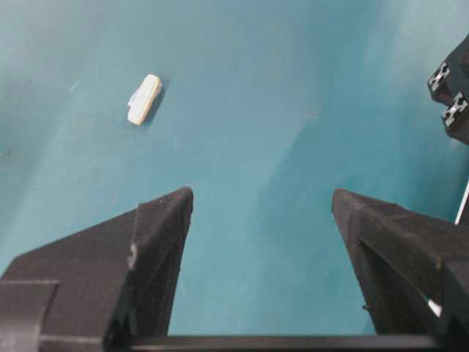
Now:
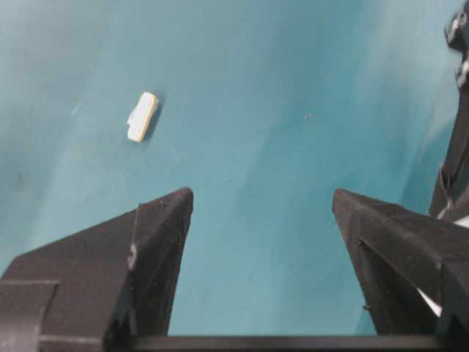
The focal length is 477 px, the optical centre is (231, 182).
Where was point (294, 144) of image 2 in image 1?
[298, 141]
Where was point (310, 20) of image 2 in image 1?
[322, 17]
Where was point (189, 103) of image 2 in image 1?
[193, 90]
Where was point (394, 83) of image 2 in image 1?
[402, 87]
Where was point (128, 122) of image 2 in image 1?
[129, 103]
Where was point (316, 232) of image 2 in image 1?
[316, 233]
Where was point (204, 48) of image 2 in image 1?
[212, 35]
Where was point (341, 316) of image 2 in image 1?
[336, 321]
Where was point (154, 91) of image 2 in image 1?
[158, 73]
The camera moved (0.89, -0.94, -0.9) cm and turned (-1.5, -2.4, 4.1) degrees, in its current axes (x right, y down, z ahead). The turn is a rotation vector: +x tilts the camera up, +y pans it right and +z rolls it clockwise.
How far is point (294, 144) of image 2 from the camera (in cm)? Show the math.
Same point in image 1: (298, 141)
Lens distortion: small
Corrected for the turn = (298, 141) rotated by (1.5, 2.4, -4.1) degrees = (315, 123)
Parallax in x = 315 − 294 = 21 px
Pixels from centre = 315 − 231 = 84 px
Depth = (focal length × move right − pixels from centre × move ahead) ÷ parallax = (477 × 0.89 − 84 × (-0.9)) ÷ 21 = (424.53 − (-75.6)) ÷ 21 = 500.13 ÷ 21 = 23.8 cm
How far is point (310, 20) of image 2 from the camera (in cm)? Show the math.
Same point in image 1: (322, 17)
Lens distortion: small
Corrected for the turn = (322, 17) rotated by (1.5, 2.4, -4.1) degrees = (331, -6)
Parallax in y = -6 − 20 = -26 px
Pixels from centre = -6 − 182 = -188 px
Depth = (focal length × move down − pixels from centre × move ahead) ÷ parallax = (477 × (-0.94) − (-188) × (-0.9)) ÷ (-26) = (-448.38 − 169.2) ÷ (-26) = -617.58 ÷ (-26) = 23.8 cm
